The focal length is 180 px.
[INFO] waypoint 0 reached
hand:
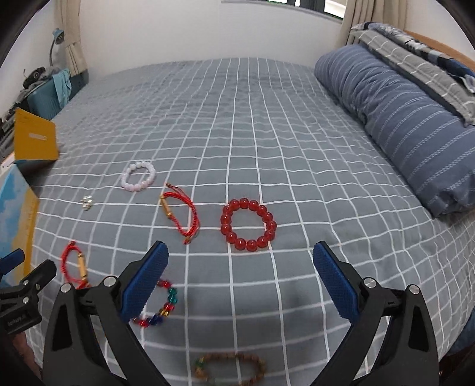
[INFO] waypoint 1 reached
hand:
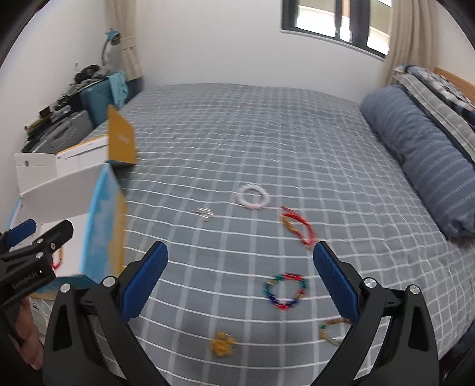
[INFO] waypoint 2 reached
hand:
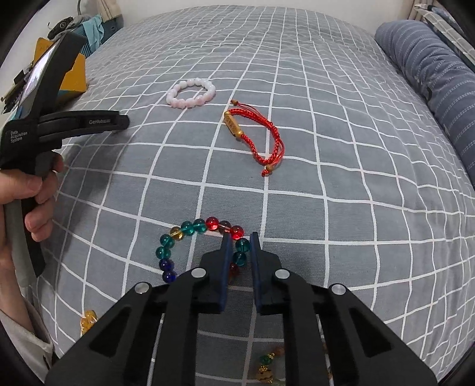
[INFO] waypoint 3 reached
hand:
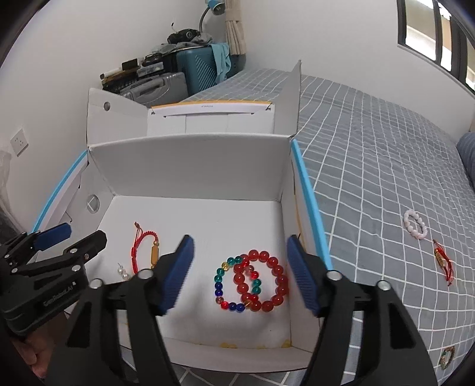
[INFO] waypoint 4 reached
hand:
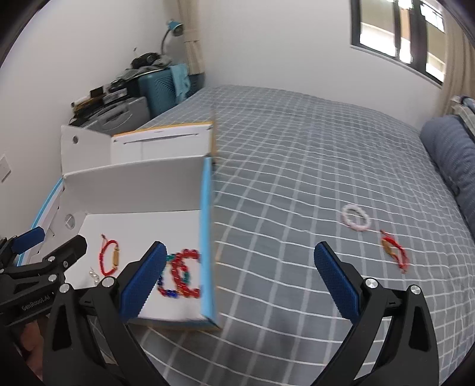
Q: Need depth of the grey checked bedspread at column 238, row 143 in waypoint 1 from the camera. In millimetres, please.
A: 580 millimetres
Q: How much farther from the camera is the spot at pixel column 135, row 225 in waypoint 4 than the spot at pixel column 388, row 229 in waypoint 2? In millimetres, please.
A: 187 millimetres
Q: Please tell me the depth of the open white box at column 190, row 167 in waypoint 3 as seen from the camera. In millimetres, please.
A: 254 millimetres
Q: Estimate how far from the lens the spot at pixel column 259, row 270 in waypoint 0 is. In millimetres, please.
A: 191 millimetres
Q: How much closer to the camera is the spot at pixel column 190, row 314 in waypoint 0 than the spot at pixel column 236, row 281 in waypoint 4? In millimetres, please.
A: 90 millimetres
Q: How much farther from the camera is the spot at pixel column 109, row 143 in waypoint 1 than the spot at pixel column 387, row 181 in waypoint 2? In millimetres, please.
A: 138 millimetres
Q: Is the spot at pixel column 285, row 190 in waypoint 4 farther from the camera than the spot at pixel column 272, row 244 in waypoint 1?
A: yep
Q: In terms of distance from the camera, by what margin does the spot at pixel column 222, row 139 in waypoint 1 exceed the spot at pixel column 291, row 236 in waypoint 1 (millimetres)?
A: 276 millimetres
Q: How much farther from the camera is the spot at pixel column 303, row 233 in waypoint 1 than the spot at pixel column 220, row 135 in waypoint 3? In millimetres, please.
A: 103 millimetres
